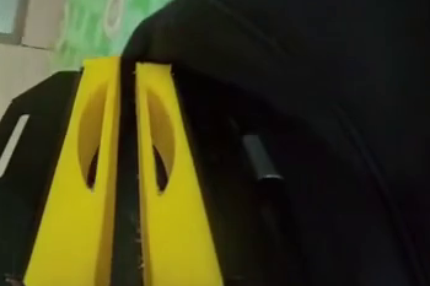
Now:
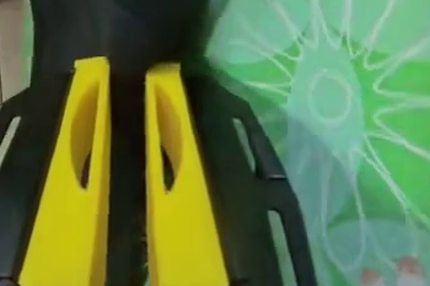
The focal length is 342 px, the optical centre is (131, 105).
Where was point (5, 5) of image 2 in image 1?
out of view
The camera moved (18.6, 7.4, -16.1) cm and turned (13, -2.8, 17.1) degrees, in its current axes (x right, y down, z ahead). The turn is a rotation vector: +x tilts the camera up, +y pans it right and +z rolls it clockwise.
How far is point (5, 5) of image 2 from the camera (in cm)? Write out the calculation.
In image 1: out of view, so can't triangulate
Depth ≈ 144.9 cm
